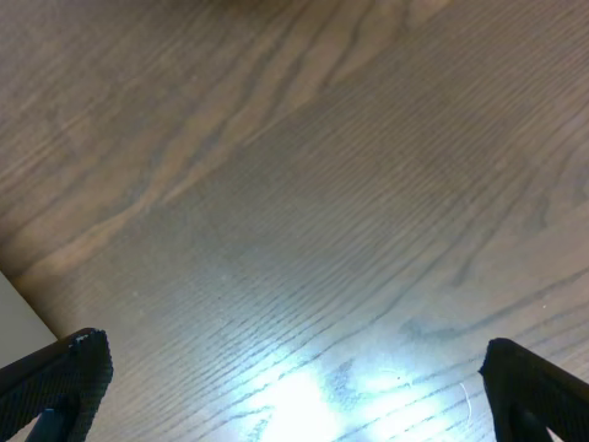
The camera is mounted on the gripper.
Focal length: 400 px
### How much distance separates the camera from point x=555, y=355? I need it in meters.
0.314 meters from the camera.

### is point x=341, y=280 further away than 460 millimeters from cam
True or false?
false

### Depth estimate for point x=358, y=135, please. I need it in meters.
I'd say 0.293 meters.

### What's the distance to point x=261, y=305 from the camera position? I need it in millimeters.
Maybe 306 millimeters.

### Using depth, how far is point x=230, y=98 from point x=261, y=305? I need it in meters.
About 0.156 meters.

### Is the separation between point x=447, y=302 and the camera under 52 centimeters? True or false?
true

